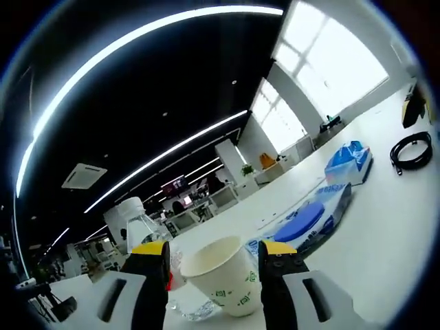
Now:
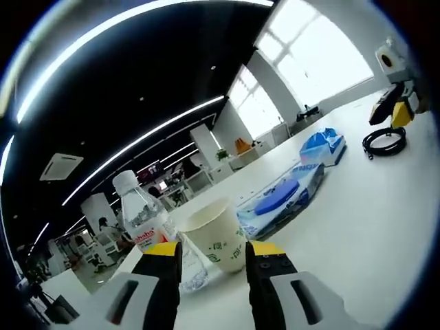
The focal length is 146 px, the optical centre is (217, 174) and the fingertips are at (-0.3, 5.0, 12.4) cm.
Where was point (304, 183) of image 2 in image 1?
[329, 208]
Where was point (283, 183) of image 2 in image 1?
[307, 206]
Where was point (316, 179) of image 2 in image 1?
[343, 202]
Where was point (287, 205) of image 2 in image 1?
[309, 236]
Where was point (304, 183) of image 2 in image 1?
[330, 209]
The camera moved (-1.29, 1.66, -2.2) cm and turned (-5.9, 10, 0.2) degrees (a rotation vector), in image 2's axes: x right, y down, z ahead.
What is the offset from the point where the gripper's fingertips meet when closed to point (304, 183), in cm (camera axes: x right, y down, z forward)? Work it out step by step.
In image 1: (329, 208)
Lens distortion: too large to triangulate
Estimated depth ≈ 23.4 cm
Right of the camera ≈ 15.9 cm
Down from the camera ≈ 1.7 cm
From the fingertips = (right, down, depth) - fingertips = (15.9, 1.7, 23.4) - (-0.3, 5.0, 12.4) = (16.2, -3.3, 11.0) cm
Between the fingers? no
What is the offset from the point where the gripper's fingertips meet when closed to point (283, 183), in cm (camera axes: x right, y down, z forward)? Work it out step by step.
In image 1: (307, 206)
Lens distortion: too large to triangulate
Estimated depth ≈ 29.9 cm
Right of the camera ≈ 14.6 cm
Down from the camera ≈ 2.0 cm
From the fingertips = (right, down, depth) - fingertips = (14.6, 2.0, 29.9) - (-0.3, 5.0, 12.4) = (14.9, -3.0, 17.5) cm
Between the fingers? no
